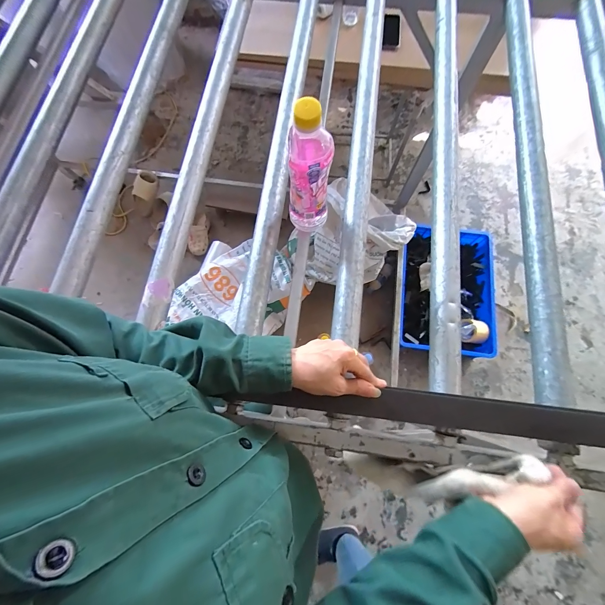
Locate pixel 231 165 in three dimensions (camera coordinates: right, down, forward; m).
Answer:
(-0.423, -0.809, 1.650)

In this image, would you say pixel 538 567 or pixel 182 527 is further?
pixel 538 567

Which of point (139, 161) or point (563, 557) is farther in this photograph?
point (139, 161)

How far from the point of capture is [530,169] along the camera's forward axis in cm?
48.1

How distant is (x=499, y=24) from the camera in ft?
2.242

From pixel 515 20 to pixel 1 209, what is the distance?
1066 mm

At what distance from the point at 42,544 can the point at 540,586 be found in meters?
1.814

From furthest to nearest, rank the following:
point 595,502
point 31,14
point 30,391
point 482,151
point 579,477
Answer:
point 482,151
point 595,502
point 31,14
point 579,477
point 30,391

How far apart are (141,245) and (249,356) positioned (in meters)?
1.651

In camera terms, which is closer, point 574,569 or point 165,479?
point 165,479

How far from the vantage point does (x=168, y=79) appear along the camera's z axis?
1925 mm

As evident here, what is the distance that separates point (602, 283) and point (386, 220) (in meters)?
1.253

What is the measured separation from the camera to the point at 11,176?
51.1 centimetres

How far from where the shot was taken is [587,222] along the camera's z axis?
152.5 cm

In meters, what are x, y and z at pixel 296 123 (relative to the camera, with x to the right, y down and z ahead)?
(-0.007, -0.194, 0.302)

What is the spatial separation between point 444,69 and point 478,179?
1.356 meters

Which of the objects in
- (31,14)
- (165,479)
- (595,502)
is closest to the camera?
(165,479)

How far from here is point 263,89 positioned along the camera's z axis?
1897 millimetres

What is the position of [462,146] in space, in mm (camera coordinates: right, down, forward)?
(993, -968, 1724)

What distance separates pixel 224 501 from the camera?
205 millimetres

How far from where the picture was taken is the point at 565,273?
1494 mm

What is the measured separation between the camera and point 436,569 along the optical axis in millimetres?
254

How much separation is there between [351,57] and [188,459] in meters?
1.275
